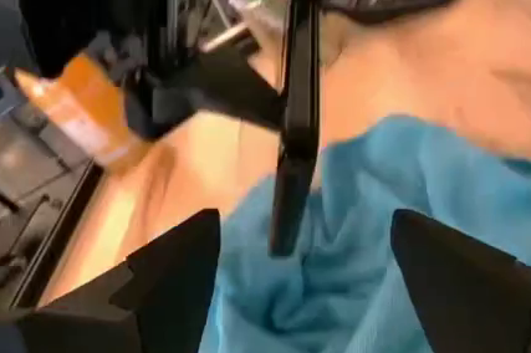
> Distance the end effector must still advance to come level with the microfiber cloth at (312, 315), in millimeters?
Approx. 98 mm.
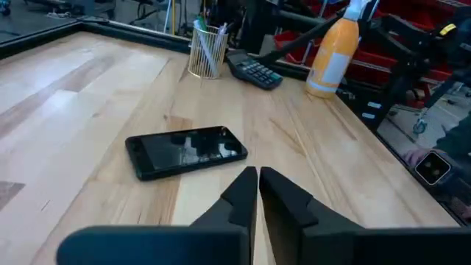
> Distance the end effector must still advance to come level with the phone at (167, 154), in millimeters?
Approx. 178 mm.
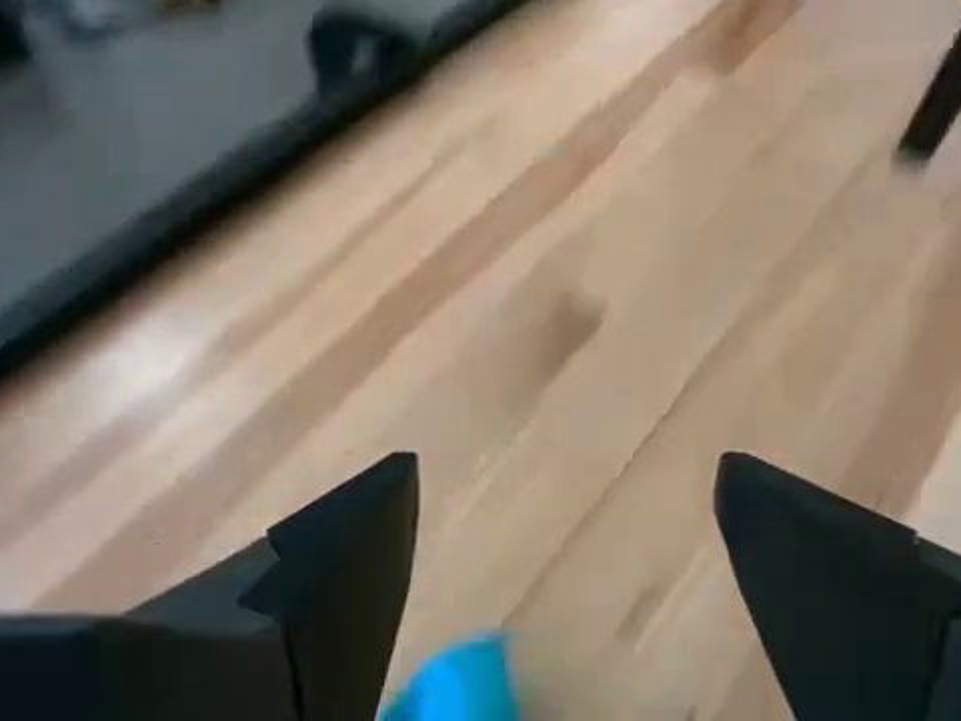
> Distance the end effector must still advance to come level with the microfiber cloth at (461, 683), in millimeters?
Approx. 55 mm.
